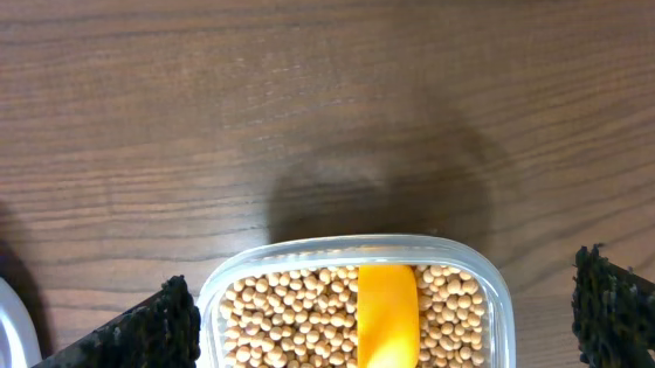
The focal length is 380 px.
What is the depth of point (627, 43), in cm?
23.3
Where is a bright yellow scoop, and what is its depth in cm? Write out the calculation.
Pixel: (388, 296)
Opposite edges: (358, 321), (418, 320)
Span in the image = sqrt((418 - 358)^2 + (321 - 320)^2) = 60 px
Physical span: about 3.0 cm
Distance from the camera = focal length * physical span / span in the image = 380 * 3.0 / 60 = 19.0 cm
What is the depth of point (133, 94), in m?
0.24
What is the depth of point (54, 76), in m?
0.24
